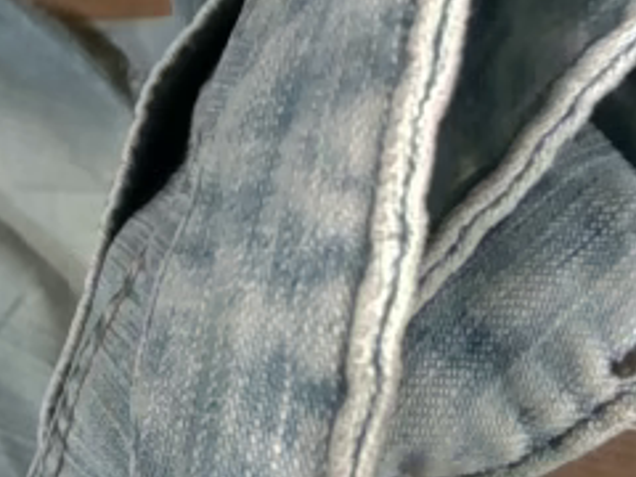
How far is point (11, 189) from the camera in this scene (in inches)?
12.02

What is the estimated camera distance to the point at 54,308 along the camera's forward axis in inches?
11.55

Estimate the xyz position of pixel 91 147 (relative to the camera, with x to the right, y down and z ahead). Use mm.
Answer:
(-83, -33, 304)

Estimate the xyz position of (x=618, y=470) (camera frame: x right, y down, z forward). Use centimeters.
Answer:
(10.4, 8.1, 31.4)

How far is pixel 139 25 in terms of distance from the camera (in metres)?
0.335

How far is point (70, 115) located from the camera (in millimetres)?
308

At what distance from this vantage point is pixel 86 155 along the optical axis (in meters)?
0.304

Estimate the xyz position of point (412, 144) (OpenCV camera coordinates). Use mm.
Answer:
(7, -7, 64)

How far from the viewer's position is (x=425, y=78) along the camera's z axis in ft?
0.213

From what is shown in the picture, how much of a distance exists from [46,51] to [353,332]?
0.283m

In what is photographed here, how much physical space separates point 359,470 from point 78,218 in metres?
0.254

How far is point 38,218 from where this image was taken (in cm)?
30.2

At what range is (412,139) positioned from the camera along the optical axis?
6.4 centimetres

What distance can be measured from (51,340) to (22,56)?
0.109 metres

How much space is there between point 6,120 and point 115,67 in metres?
0.045

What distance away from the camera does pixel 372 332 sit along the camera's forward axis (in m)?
0.063
